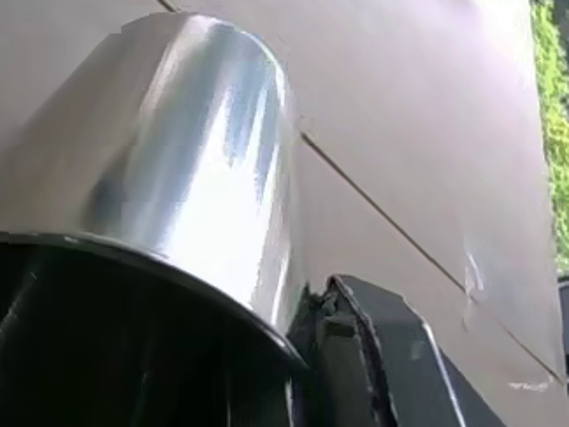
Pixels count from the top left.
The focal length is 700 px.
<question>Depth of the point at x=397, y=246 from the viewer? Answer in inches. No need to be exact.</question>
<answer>The depth is 11 inches.</answer>
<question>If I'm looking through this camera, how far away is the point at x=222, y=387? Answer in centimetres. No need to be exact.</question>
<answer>Roughly 7 centimetres from the viewpoint.</answer>
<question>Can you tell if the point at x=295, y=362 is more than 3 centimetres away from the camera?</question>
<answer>yes</answer>
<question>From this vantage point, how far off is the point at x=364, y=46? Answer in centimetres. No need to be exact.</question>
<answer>Looks like 31 centimetres.</answer>
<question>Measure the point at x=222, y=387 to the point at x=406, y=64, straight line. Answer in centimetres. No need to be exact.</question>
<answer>Just about 30 centimetres.</answer>
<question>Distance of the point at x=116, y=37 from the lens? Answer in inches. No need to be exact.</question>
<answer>It's about 5 inches away.</answer>
